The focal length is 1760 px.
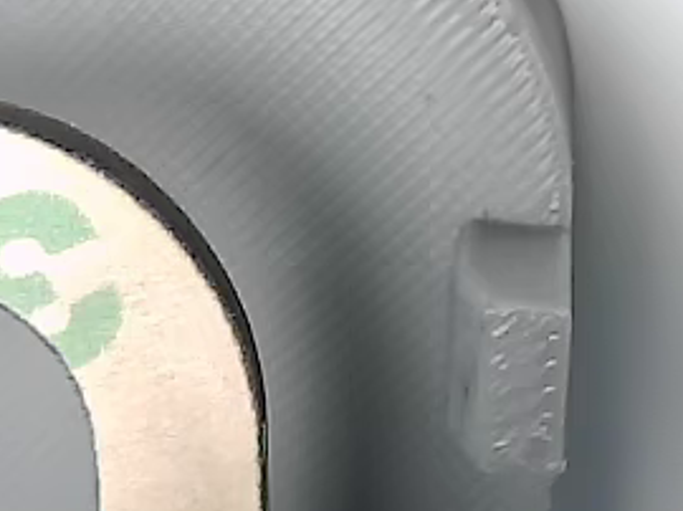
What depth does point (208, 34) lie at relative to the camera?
133 millimetres

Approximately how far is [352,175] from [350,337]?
0.044 feet

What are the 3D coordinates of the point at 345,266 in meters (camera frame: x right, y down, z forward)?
(0.000, 0.001, 0.138)

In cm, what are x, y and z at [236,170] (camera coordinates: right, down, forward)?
(-0.8, -0.7, 13.6)

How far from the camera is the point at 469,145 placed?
133mm

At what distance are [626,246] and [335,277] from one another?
60 millimetres

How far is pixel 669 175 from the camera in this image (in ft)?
0.61

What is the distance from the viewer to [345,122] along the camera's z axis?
0.440 ft

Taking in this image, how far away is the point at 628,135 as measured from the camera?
185mm

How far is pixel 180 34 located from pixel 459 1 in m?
0.02

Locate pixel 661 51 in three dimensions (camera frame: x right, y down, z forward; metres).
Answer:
(0.034, -0.022, 0.182)

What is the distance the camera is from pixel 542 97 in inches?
5.18

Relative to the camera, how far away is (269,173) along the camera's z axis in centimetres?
13.6

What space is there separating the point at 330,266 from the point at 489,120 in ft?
0.06

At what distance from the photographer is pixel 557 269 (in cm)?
12.4

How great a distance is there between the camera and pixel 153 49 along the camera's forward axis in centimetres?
13.4
